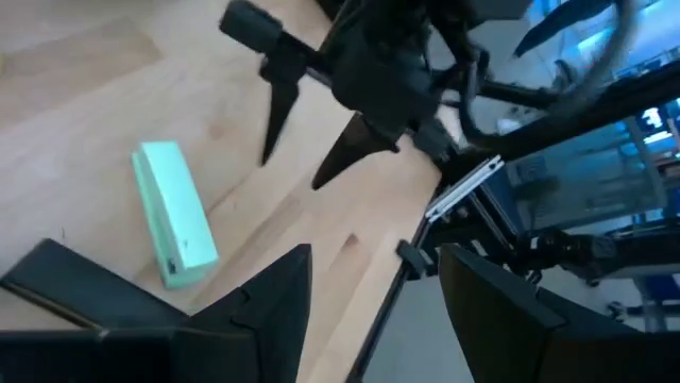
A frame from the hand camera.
What direction, left or right, puts the gripper in line with the black stapler at pixel (64, 293)?
a. left b. right
a
How much distance separates the camera from the black stapler at pixel (64, 293)?
a. 77 cm b. 11 cm c. 40 cm d. 21 cm
d
Need the vertical delta between the gripper's pointing axis and the black stapler at pixel (64, 293) in tool coordinates.
a. up 7 cm b. down 7 cm
b
